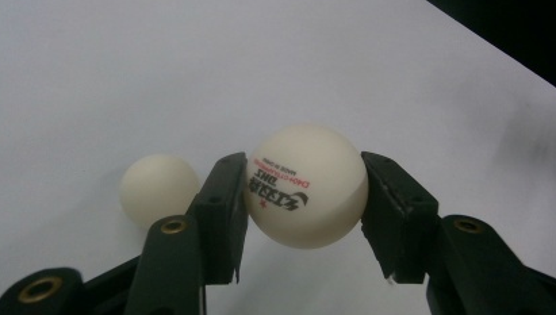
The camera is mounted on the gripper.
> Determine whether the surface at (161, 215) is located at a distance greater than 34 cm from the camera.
no
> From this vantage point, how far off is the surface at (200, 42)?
25.3 cm
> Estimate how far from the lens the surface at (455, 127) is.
28.6 cm
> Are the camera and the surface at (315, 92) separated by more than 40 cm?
no
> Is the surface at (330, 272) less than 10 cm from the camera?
no
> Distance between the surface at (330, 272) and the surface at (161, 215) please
10.4 cm
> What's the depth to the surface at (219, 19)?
27.6 cm
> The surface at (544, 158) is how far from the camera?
29.7 cm
